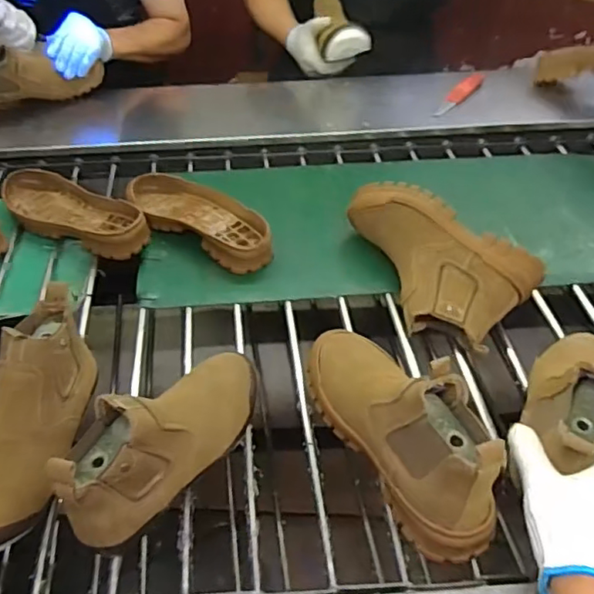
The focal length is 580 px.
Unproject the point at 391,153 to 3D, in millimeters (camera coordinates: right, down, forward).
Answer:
(165, -265, 1119)

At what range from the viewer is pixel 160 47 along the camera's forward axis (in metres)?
1.313

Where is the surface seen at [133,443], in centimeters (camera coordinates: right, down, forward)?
(-14.9, 13.1, 49.8)

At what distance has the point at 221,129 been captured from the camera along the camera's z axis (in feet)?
4.416

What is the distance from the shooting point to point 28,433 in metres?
0.547

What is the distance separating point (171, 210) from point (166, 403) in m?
0.440

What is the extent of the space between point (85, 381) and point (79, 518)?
0.564 feet

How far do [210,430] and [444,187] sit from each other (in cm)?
65.0

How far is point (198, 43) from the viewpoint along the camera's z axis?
213.1 centimetres

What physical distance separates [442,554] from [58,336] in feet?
1.464

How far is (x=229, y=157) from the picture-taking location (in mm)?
1081

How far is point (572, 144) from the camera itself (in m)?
1.194

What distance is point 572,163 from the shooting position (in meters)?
1.119

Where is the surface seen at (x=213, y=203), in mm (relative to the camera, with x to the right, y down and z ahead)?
(-137, -143, 891)

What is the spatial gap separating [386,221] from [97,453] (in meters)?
0.518

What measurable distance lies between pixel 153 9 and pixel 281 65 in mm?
426

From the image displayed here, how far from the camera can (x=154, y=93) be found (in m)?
1.273

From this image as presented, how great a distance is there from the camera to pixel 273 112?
137.1 cm

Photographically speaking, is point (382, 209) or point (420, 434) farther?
point (382, 209)
